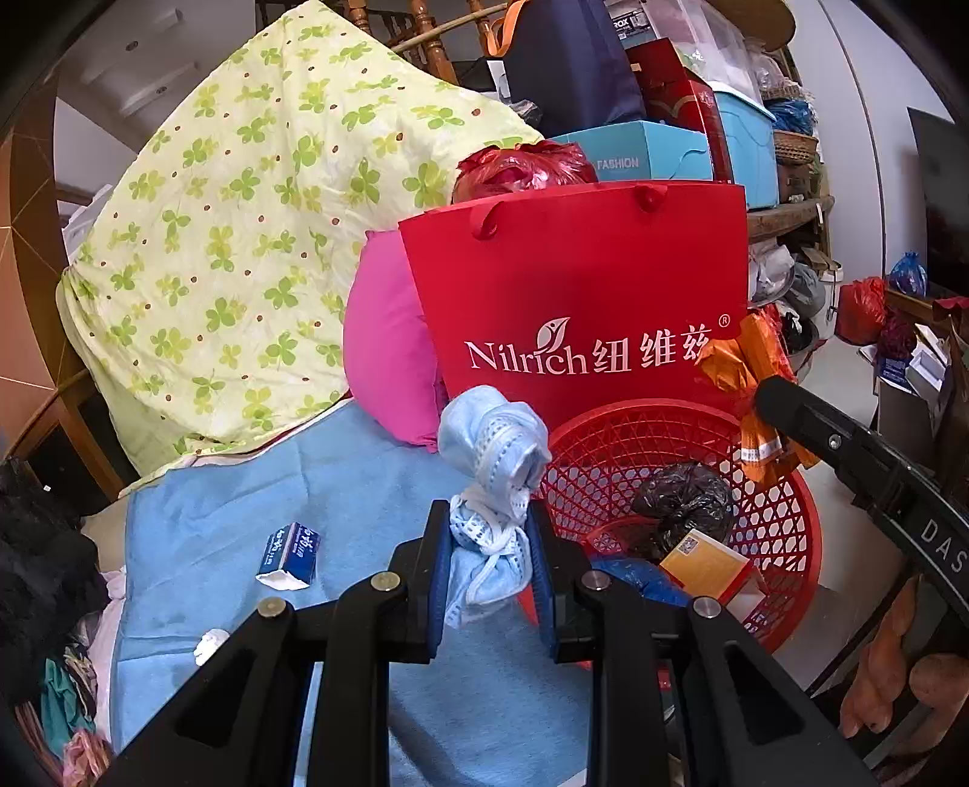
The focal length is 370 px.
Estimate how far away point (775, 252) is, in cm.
82.7
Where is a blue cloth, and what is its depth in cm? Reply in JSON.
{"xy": [496, 441], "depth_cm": 10.5}
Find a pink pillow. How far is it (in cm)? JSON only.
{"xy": [388, 351], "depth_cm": 54.2}
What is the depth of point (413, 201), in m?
0.627
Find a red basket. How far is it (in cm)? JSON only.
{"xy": [607, 449], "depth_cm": 32.2}
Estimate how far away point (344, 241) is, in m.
0.760
